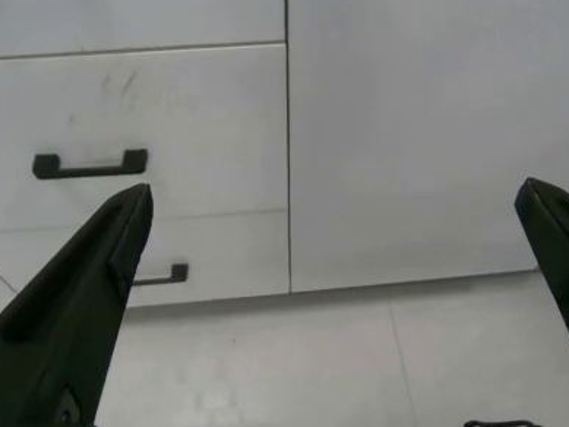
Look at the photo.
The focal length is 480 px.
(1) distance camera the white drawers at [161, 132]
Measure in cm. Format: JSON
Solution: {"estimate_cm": 43.6}
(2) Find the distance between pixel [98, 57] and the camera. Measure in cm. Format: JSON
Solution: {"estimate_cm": 37.3}
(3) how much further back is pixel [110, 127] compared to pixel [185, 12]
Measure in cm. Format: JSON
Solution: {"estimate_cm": 8.1}
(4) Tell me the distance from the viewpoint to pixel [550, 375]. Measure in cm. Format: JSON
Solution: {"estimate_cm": 72.3}
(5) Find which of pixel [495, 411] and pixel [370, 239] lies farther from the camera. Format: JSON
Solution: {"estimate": "pixel [495, 411]"}
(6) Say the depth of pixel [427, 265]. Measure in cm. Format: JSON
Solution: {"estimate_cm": 67.0}
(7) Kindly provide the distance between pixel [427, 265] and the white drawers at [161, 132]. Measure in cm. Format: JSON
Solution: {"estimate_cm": 41.8}
